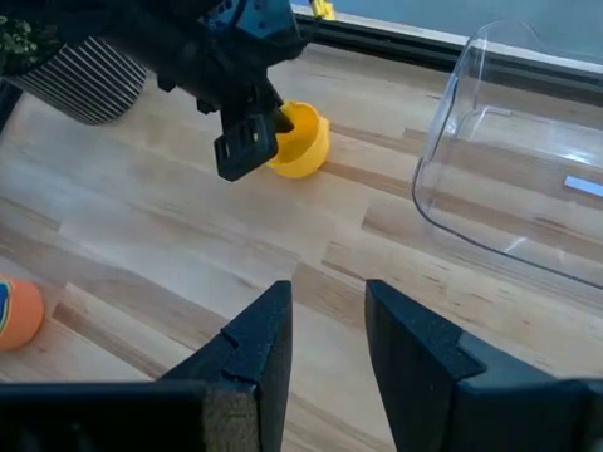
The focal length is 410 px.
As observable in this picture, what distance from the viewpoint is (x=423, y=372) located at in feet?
0.227

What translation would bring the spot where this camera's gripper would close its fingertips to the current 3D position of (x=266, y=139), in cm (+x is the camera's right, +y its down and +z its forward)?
(-3.5, -8.5, 20.4)

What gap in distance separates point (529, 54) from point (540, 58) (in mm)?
11

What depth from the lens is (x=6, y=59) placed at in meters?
0.375

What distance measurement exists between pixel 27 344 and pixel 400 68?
52.2 cm

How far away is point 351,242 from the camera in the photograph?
15.77 inches

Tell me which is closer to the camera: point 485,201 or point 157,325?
point 485,201

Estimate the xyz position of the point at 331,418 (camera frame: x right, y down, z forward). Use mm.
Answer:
(26, 174, 367)

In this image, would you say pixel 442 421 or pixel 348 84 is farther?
pixel 348 84

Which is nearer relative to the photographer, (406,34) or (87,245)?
(406,34)

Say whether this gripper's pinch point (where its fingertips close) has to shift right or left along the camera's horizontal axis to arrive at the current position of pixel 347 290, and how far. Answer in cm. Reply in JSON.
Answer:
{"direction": "right", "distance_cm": 3.5}

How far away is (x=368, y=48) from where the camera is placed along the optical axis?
0.439 metres

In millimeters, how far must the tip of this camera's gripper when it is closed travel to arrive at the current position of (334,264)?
291

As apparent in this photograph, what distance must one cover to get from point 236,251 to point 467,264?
0.741 feet

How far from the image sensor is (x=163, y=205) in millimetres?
461

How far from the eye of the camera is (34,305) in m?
0.450

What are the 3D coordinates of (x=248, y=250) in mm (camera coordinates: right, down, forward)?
(-56, 26, 424)

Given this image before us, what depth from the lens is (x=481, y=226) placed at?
14.74 inches

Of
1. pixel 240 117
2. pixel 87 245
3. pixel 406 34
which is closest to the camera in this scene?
pixel 240 117

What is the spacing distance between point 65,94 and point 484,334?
1.611ft

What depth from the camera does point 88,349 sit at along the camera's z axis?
440 millimetres

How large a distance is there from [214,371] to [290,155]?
343 millimetres

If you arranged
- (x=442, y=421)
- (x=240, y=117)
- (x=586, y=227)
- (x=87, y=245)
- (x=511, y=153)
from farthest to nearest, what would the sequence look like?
1. (x=87, y=245)
2. (x=511, y=153)
3. (x=586, y=227)
4. (x=240, y=117)
5. (x=442, y=421)

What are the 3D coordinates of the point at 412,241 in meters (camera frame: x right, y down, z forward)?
(0.105, 0.015, 0.386)

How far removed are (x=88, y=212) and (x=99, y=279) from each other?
85 mm

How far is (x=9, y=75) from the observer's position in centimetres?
39.8

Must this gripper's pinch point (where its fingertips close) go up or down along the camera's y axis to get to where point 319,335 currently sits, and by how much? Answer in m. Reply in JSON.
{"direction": "down", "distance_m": 0.085}
